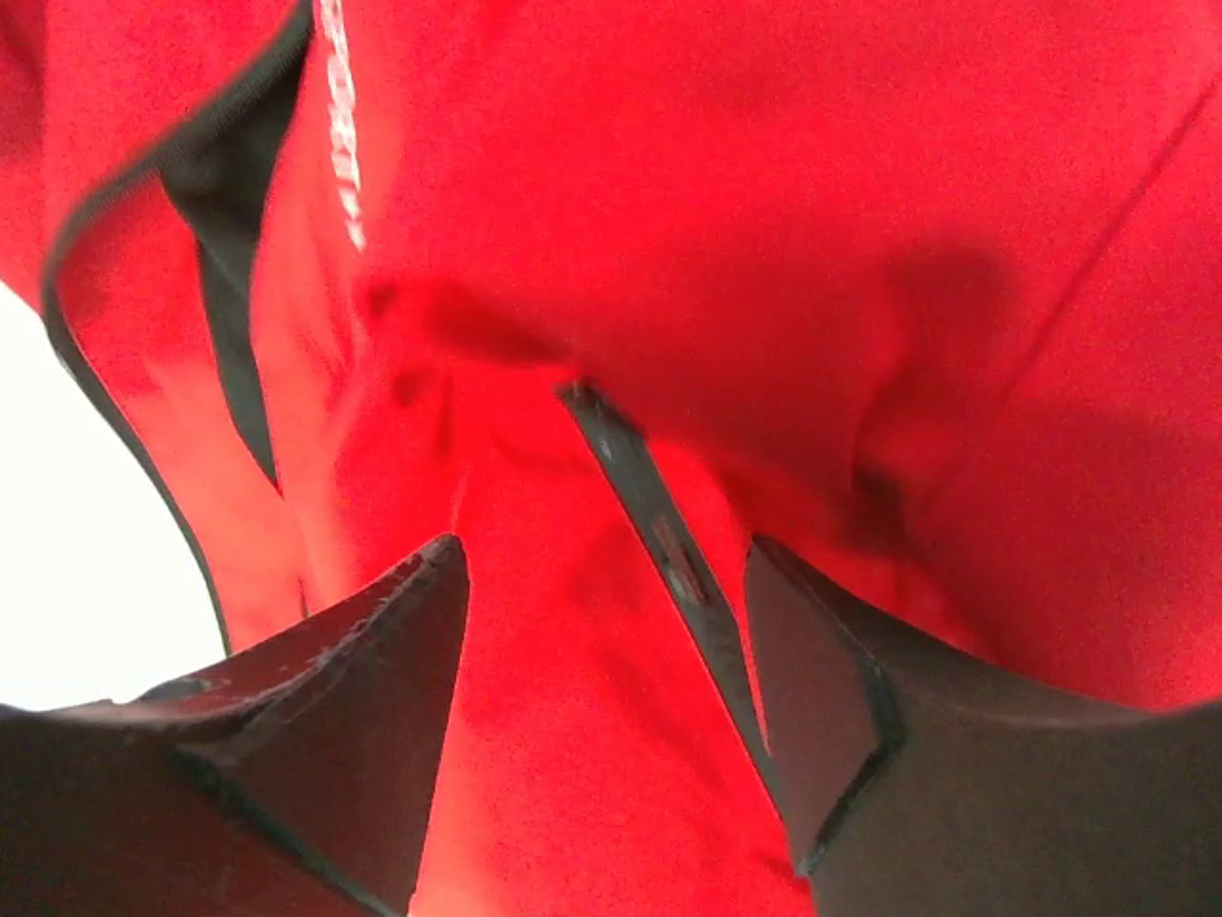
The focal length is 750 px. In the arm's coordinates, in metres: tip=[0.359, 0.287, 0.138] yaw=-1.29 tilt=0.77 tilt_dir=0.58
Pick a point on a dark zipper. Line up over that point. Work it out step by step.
Dark zipper: at (291, 42)
Where the gripper would land: (663, 500)
Gap right in the image ≈ -0.099 m
Gap up in the image ≈ 0.119 m
Image right, in the arm's axes = (cos(yaw), sin(yaw)) = (cos(-1.29), sin(-1.29)) = (0.277, -0.961)
Image up, in the arm's axes = (-sin(yaw), cos(yaw)) = (0.961, 0.277)
Move = gap right · image right + gap up · image up = -0.099 · (0.277, -0.961) + 0.119 · (0.961, 0.277) = (0.087, 0.128) m
New position = tip + move = (0.359, 0.287) + (0.087, 0.128) = (0.446, 0.415) m
Length of the move = √(0.087² + 0.128²) = 0.155 m
Lined up before the move (within 0.02 m)? 0.155 ≥ 0.02, so no
